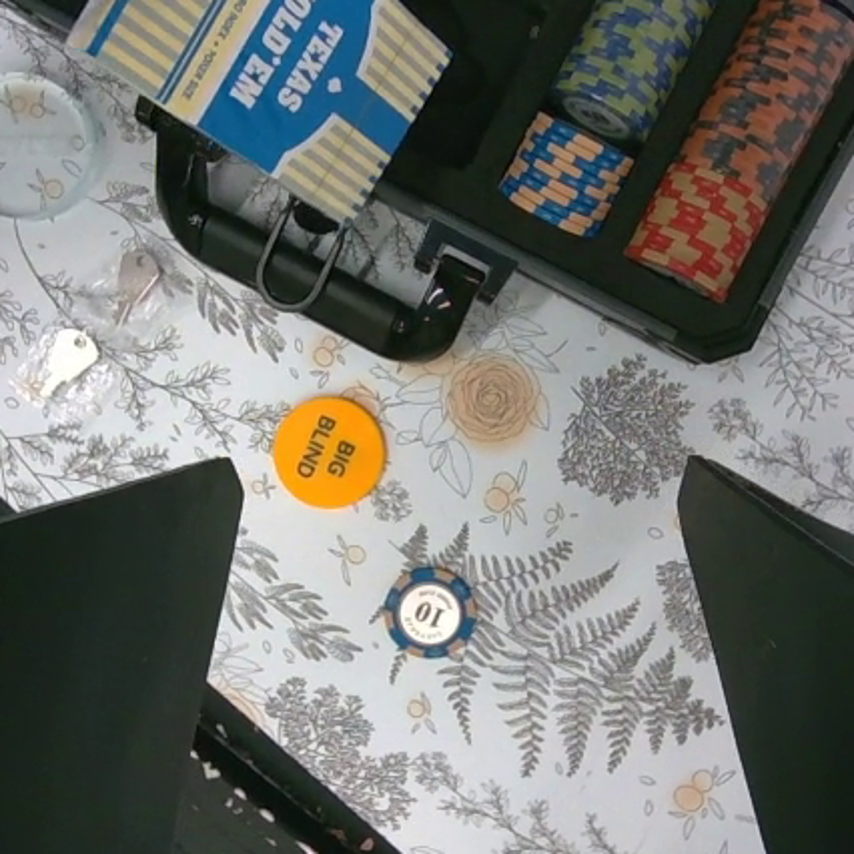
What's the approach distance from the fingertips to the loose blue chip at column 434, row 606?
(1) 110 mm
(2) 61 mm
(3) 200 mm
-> 2
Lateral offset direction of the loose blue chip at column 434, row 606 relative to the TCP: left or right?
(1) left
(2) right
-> 1
